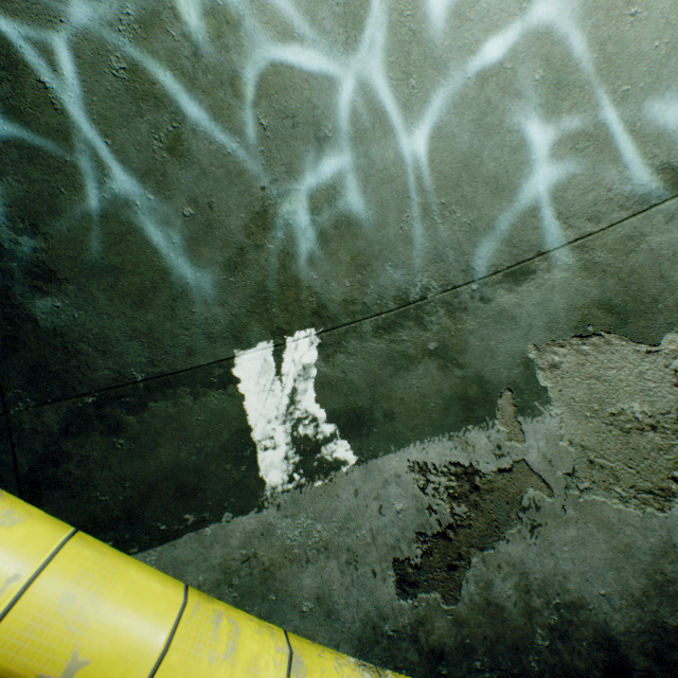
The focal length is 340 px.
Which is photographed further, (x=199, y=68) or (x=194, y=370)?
(x=194, y=370)

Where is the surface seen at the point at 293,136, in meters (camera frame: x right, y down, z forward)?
(-0.26, -1.19, 1.99)

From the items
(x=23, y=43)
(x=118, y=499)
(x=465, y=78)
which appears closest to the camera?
(x=23, y=43)

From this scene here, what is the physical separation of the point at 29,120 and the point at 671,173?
3.35m

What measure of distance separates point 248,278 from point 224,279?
0.15 m

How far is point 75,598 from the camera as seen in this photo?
1.08m

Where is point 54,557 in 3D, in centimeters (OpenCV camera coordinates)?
(-94, 72, 112)

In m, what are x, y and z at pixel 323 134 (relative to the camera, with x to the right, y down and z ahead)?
(-0.09, -1.22, 2.01)

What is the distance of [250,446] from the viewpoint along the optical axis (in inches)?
87.0

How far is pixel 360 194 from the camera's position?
218 cm

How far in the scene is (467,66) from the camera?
6.11 feet

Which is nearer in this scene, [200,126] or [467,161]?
[200,126]

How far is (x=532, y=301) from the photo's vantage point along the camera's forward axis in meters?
2.20

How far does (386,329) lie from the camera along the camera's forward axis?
2352mm

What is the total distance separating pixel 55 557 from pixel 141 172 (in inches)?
72.6

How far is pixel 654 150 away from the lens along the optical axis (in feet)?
6.13

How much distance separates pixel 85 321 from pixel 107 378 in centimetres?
37

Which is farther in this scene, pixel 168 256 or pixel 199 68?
pixel 168 256

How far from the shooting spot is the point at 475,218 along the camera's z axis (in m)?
2.21

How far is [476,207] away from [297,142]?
119cm

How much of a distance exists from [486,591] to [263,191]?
9.22 feet

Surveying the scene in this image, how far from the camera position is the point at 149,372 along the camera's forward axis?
2.17m

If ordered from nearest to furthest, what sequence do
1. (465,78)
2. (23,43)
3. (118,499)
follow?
(23,43) < (465,78) < (118,499)
